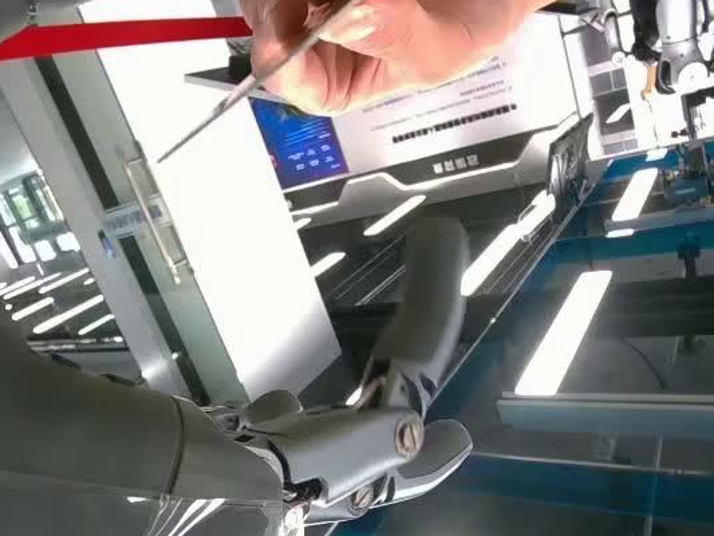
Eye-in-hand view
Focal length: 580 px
The distance from the camera to point (693, 196) exceeds that to point (50, 114) by 0.8 meters.
Point (694, 126) lies at a distance from point (693, 196) of about 0.5 meters.
The camera sees point (657, 224) at a depth of 3.9 meters.
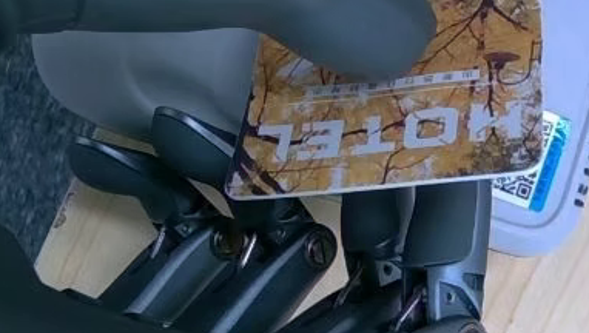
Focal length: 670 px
The camera sees point (506, 296) at a depth of 0.2 meters.
